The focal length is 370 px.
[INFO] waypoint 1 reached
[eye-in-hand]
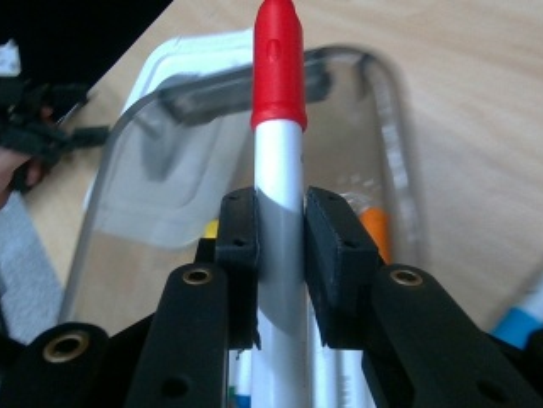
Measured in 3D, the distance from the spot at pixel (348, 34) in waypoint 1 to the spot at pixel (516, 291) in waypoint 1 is 25.1 centimeters.
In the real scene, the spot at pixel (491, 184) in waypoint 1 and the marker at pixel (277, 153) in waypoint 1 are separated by 20.5 centimeters, point to point.
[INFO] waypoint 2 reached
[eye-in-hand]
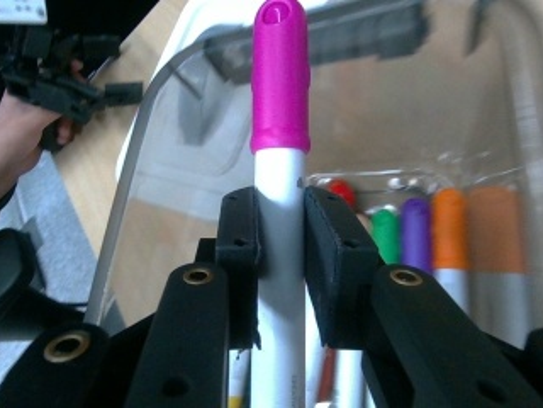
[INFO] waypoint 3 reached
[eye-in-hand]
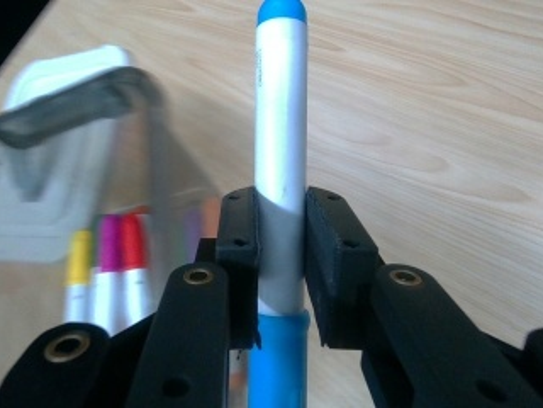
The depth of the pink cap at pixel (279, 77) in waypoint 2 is 10.2 centimeters.
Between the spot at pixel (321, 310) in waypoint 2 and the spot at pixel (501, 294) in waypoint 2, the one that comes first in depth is the spot at pixel (321, 310) in waypoint 2.
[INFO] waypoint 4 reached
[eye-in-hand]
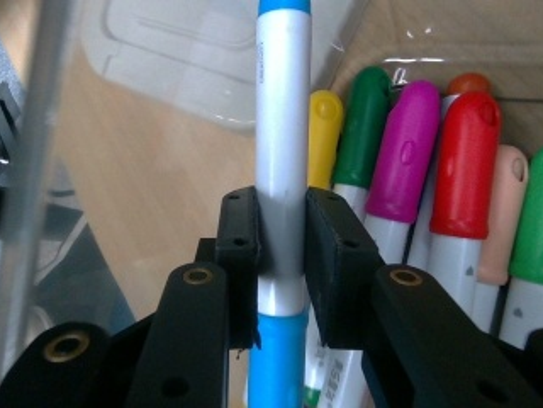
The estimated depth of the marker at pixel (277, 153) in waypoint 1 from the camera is 10.6 centimeters.
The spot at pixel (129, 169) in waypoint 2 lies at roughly 17.4 centimeters from the camera.
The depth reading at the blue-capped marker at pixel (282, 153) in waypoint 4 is 9.9 centimeters.
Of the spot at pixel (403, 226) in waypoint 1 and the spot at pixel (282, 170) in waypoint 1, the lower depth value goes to the spot at pixel (282, 170) in waypoint 1.
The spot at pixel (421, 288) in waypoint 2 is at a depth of 7.0 centimeters.
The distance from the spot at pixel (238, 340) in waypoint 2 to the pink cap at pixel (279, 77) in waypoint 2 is 6.9 centimeters.
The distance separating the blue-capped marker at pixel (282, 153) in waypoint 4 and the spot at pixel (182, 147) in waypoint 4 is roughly 11.9 centimeters.
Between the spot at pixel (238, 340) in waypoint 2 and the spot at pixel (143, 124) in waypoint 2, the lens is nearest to the spot at pixel (238, 340) in waypoint 2.
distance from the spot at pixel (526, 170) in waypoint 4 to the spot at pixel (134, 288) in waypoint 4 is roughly 19.7 centimeters
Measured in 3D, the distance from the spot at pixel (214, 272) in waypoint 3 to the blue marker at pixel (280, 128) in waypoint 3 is 4.2 centimeters.
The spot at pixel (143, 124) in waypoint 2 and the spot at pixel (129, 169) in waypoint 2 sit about 2.4 centimeters from each other.
